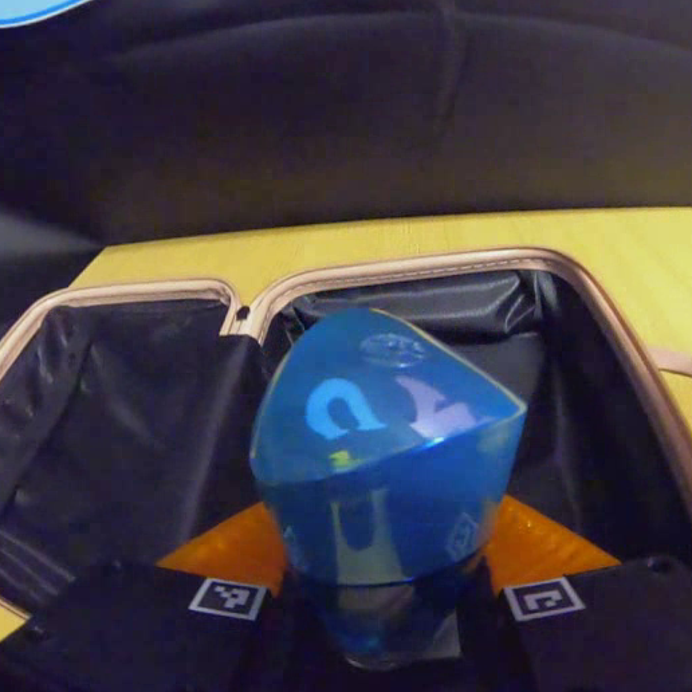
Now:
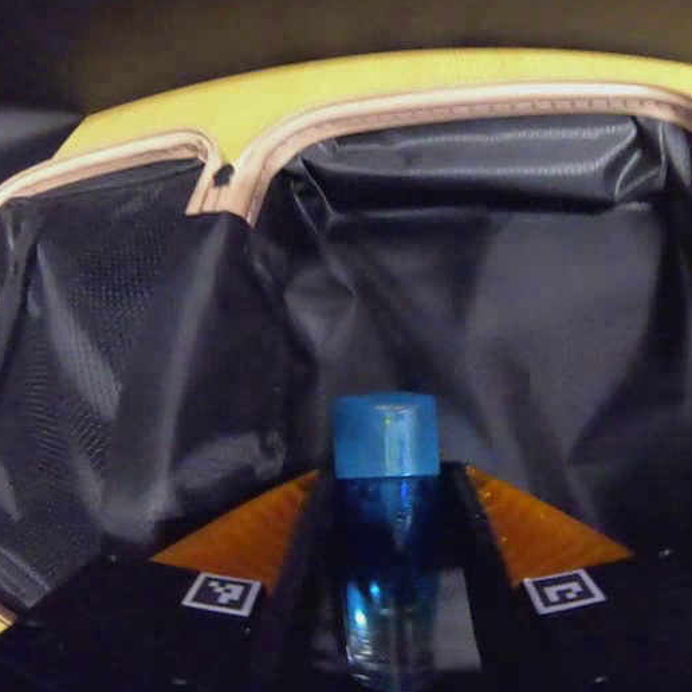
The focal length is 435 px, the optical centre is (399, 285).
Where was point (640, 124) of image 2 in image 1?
[521, 275]
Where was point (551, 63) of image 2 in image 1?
[482, 225]
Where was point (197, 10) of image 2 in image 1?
[212, 173]
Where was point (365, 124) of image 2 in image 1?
[336, 284]
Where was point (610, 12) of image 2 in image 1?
[527, 178]
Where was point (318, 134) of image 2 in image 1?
[304, 290]
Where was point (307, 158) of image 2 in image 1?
[296, 306]
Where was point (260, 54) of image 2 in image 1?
[257, 214]
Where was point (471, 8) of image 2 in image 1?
[419, 185]
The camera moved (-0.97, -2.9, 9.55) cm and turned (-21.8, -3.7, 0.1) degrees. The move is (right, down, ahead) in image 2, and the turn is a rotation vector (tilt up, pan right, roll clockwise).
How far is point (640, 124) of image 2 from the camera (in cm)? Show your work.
Same point in image 1: (521, 275)
Lens distortion: too large to triangulate
Depth ≈ 16.9 cm
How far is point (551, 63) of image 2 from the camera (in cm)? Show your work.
Same point in image 1: (482, 225)
Lens distortion: too large to triangulate
Depth ≈ 31.1 cm
